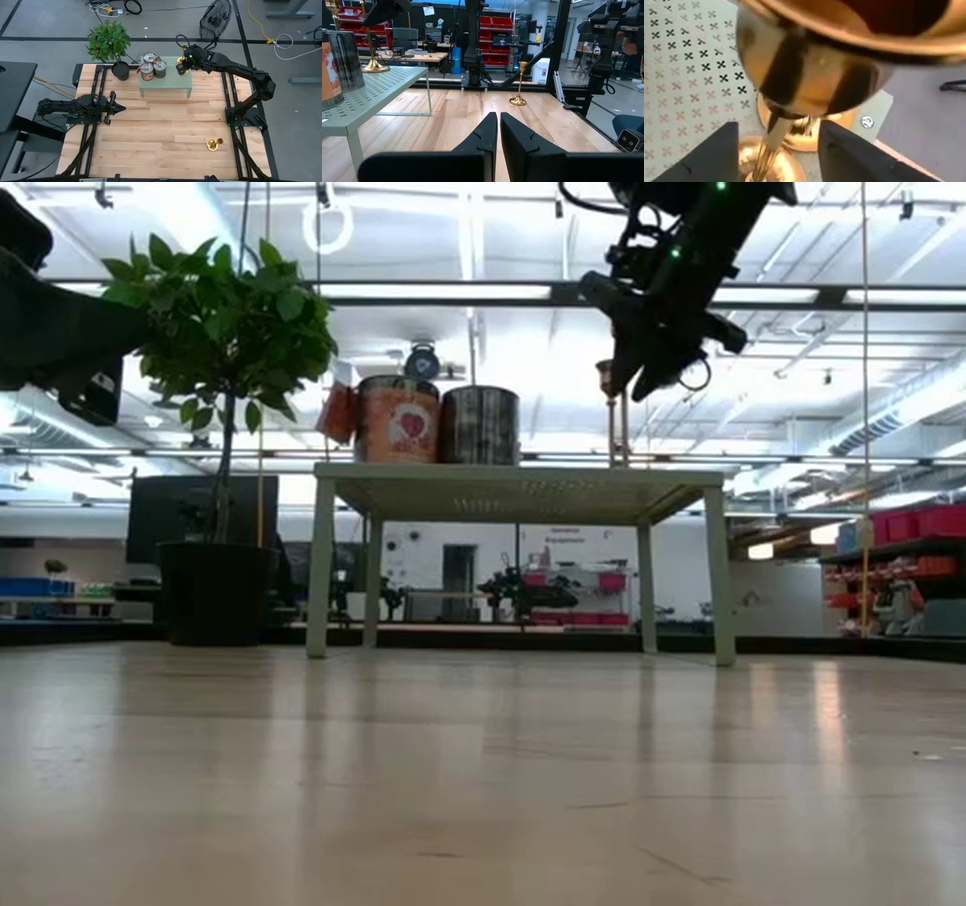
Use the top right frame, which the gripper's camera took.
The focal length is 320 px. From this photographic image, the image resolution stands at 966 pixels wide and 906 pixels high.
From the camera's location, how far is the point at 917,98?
1390 mm

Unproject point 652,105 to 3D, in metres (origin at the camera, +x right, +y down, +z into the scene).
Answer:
(-0.106, 0.010, 0.208)

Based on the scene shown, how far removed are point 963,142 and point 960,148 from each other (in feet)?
0.11

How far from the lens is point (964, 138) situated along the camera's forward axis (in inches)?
53.53

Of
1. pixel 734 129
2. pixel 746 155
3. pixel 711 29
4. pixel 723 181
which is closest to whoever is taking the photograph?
pixel 723 181

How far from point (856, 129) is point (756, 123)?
0.07 meters

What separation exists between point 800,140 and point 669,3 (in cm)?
15.0

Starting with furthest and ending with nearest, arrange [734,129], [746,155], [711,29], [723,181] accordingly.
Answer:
1. [711,29]
2. [746,155]
3. [734,129]
4. [723,181]

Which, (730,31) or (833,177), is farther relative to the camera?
(730,31)

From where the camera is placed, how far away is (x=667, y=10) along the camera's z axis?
23.8cm

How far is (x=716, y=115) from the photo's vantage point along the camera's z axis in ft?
0.70

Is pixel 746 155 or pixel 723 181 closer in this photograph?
pixel 723 181

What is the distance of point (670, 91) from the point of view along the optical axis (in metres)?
0.21

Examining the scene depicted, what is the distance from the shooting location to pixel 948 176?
4.211 feet

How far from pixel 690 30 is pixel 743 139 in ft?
0.32

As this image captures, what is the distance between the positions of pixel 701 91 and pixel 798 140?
7.7 centimetres

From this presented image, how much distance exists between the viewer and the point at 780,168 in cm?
19.8

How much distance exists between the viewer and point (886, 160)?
3.18 inches

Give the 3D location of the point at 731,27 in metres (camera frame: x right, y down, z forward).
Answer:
(-0.057, -0.049, 0.242)

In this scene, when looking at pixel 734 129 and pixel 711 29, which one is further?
pixel 711 29

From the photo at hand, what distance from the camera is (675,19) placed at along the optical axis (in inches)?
9.29

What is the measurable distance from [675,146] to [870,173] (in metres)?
0.16

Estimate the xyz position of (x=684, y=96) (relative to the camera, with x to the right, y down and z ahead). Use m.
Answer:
(-0.085, 0.004, 0.215)
